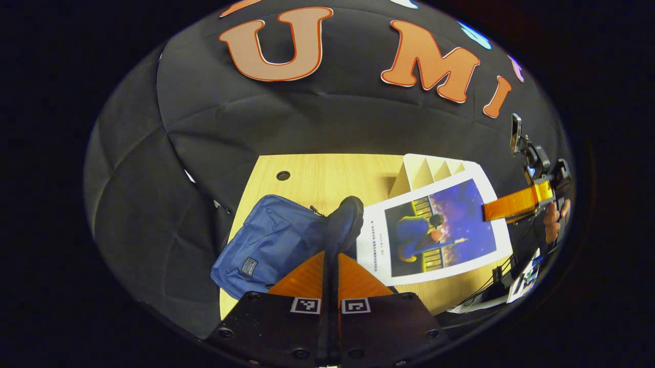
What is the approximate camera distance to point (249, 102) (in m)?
0.465

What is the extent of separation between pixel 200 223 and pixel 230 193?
27.2 cm

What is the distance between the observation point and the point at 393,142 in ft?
2.169

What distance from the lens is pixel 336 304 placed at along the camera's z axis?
0.067m

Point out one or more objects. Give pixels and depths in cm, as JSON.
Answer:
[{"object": "open blue fabric schoolbag", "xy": [271, 245], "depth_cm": 34.9}]

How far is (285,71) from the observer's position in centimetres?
36.0

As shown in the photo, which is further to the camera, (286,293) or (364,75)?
(364,75)

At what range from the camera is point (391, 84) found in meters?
0.400

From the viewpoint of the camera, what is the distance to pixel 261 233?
366 millimetres

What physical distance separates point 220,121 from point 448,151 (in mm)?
1070

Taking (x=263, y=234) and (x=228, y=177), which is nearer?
(x=263, y=234)

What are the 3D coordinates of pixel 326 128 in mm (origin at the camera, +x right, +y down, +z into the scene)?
(0, -260, 605)

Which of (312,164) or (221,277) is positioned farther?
(312,164)

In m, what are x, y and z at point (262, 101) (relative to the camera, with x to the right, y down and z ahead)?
(-0.225, -0.341, 0.471)

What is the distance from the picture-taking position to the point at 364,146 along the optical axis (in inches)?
27.64

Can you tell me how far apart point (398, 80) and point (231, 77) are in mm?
546

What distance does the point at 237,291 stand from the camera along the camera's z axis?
0.802 ft

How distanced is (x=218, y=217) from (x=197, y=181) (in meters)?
0.279
